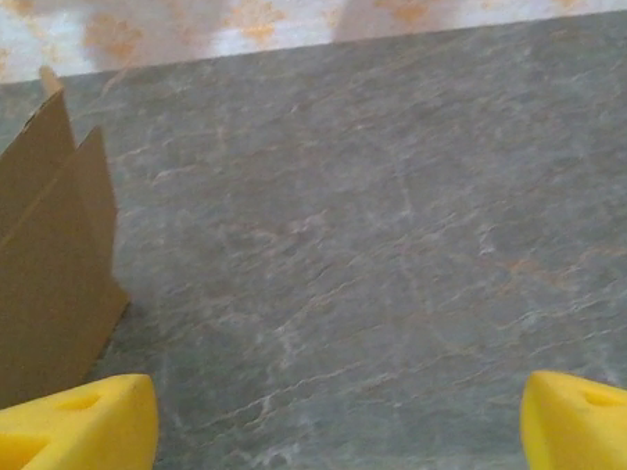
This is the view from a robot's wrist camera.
**Question:** Which is nearest the camera out of the spot at pixel (624, 204) and the spot at pixel (101, 94)?
**Answer:** the spot at pixel (624, 204)

**Question:** Which is nearest the camera out of the spot at pixel (626, 28) and the spot at pixel (353, 261)?
**Answer:** the spot at pixel (353, 261)

**Question:** Which is nearest the camera out of the spot at pixel (335, 233) and the spot at pixel (183, 463)?
**Answer:** the spot at pixel (183, 463)

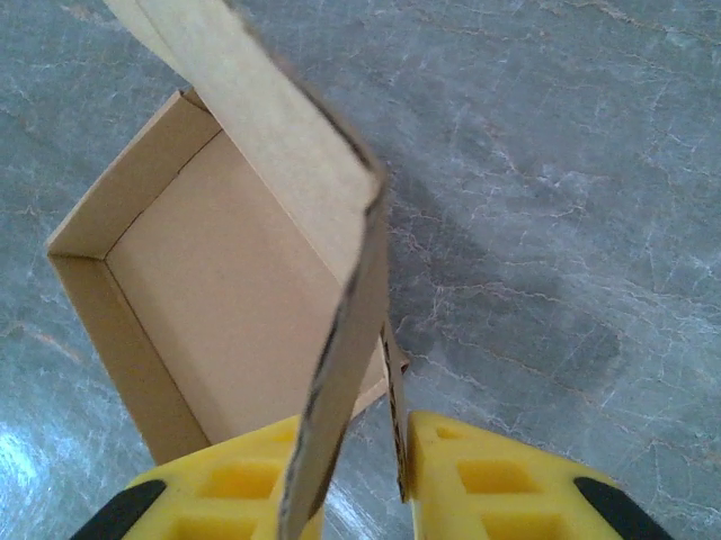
**Question:** Which is nearest the camera out of the spot at pixel (395, 275) and the open tray @ (225, 281)?
**Answer:** the spot at pixel (395, 275)

**Question:** Which is nearest the camera out of the spot at pixel (257, 185) and the spot at pixel (25, 73)?
**Answer:** the spot at pixel (257, 185)

**Question:** Which is nearest the camera out of the spot at pixel (613, 235) and the spot at pixel (86, 86)?
**Answer:** the spot at pixel (613, 235)

